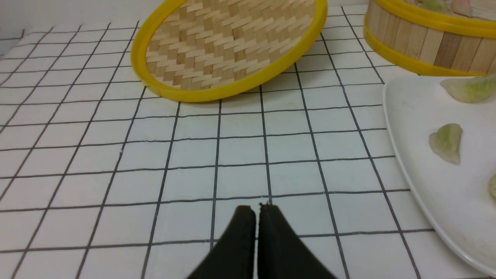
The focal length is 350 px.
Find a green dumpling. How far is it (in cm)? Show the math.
Pixel: (471, 90)
Edge pixels: (468, 78), (470, 103)
Apparent size = √((470 - 468)² + (103 - 78)²) = 25 px
True size ≈ 2.5 cm
Distance = focal length × true size / apparent size = 350 × 2.5 / 25 = 35.0 cm
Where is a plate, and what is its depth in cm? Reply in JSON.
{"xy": [448, 186], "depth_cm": 28.6}
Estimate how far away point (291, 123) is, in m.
0.366
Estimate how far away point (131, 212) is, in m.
0.291
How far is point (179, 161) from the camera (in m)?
0.333
